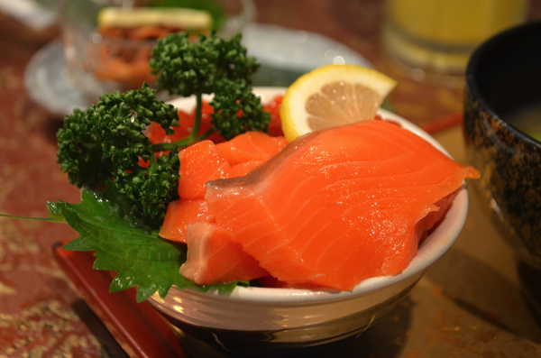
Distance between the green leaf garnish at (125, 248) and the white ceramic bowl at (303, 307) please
It comes to 60mm.
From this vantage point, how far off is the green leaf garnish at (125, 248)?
It's about 234mm away.
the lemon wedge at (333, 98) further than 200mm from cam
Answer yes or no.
yes
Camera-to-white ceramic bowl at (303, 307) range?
218mm.
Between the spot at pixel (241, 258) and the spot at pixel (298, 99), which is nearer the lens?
The spot at pixel (241, 258), by the look of it.
